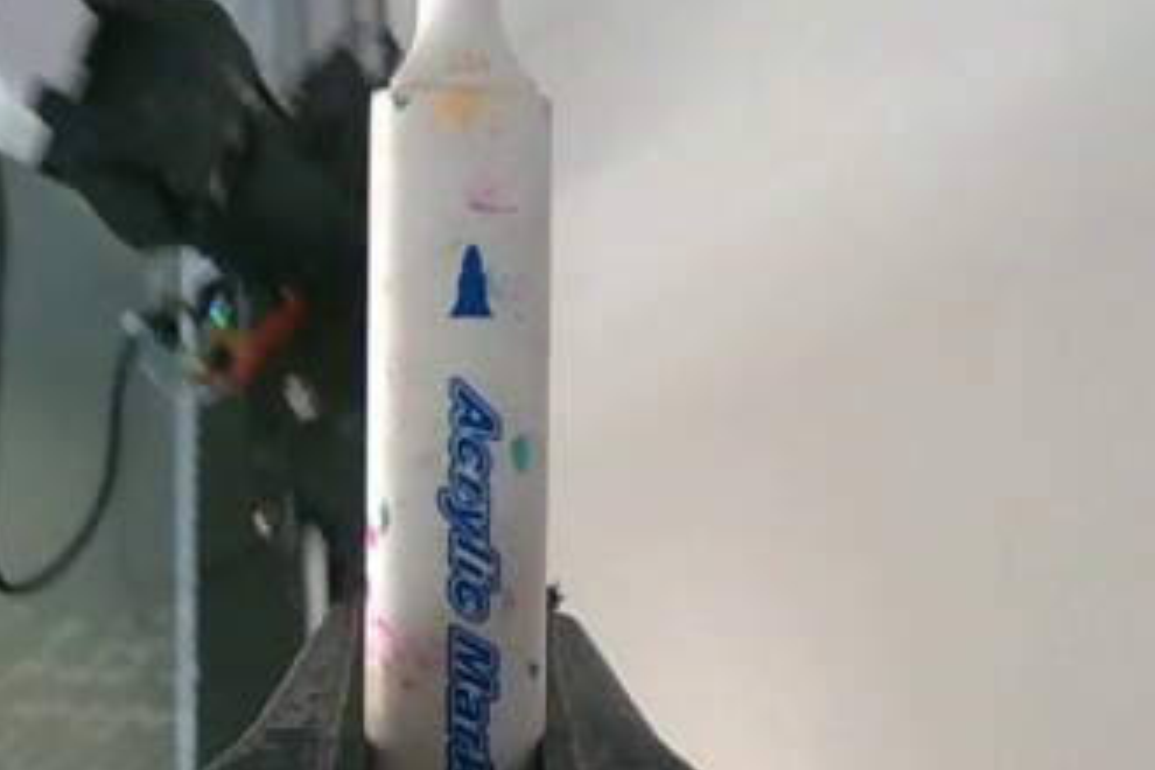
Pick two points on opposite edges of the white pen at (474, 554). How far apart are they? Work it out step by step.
Physical size ≈ 1.2 cm
Edges: (369, 553), (544, 555)
Size in pixels = √((544 - 369)² + (555 - 553)²) = 175 px
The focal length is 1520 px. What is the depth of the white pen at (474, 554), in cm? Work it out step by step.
Depth = focal length · physical size / size in pixels = 1520 · 1.2 / 175 = 10.4 cm
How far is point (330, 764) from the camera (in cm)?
10.2
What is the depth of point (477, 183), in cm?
10.3
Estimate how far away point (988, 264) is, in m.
0.47
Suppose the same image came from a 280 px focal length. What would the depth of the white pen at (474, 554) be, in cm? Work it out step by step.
Depth = focal length · physical size / size in pixels = 280 · 1.2 / 175 = 1.9 cm
